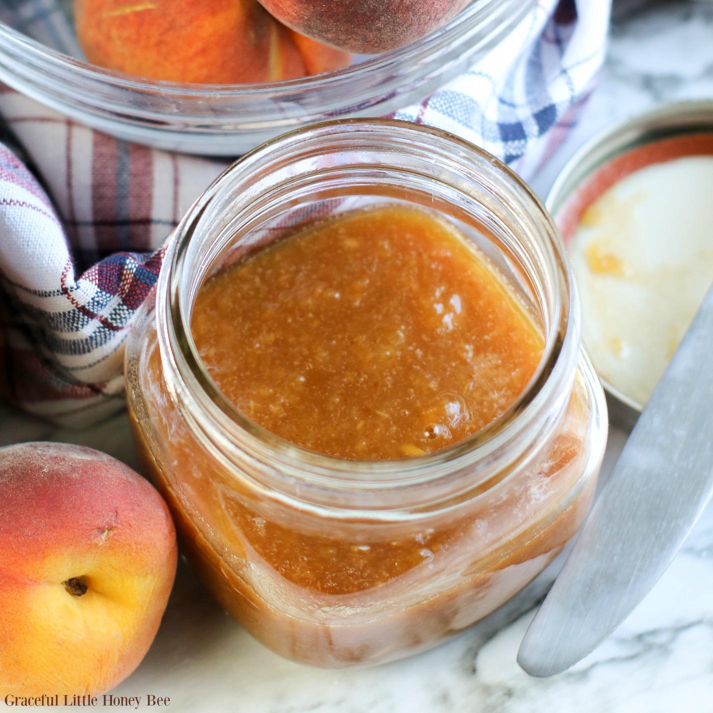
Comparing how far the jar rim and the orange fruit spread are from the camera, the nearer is the jar rim.
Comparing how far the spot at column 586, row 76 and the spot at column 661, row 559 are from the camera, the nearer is the spot at column 661, row 559.
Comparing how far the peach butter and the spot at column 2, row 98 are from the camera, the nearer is the peach butter.
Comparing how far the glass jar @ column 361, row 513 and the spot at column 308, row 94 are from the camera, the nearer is the glass jar @ column 361, row 513.
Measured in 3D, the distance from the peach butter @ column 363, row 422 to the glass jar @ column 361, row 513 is 2.4 cm.
